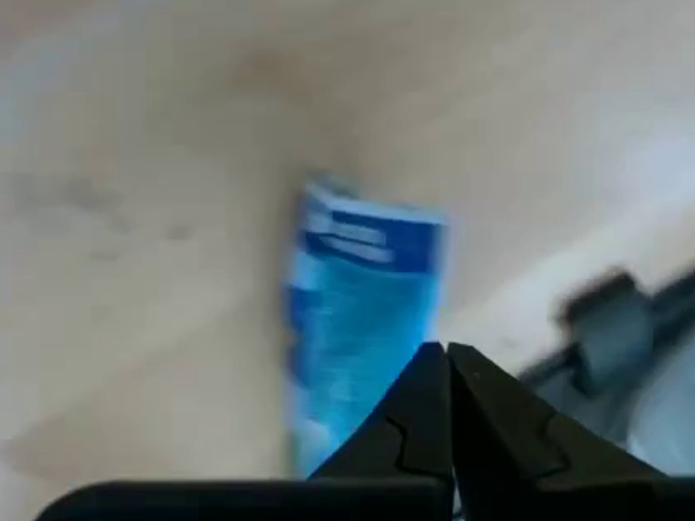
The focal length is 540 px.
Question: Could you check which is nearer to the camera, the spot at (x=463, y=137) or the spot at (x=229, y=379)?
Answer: The spot at (x=463, y=137)

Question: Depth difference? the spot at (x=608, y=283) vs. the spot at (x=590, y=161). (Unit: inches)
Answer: 1.3 in

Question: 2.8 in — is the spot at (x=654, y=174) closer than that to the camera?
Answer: No

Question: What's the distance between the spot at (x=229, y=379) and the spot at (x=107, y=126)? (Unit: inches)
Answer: 3.2 in

